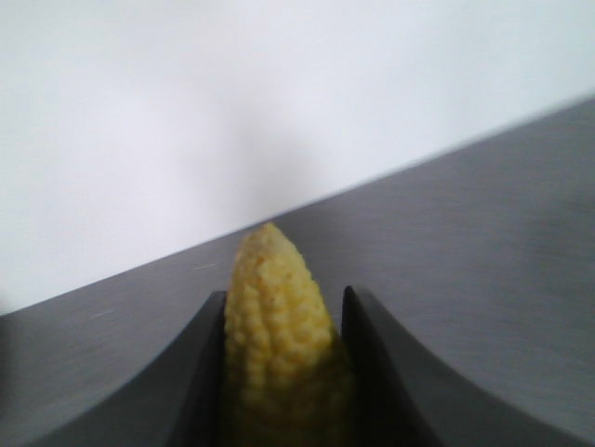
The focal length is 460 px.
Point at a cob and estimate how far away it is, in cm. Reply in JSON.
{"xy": [288, 376], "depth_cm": 8.9}
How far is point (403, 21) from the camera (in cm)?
43.0
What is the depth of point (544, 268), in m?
0.492
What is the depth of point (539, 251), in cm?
50.4
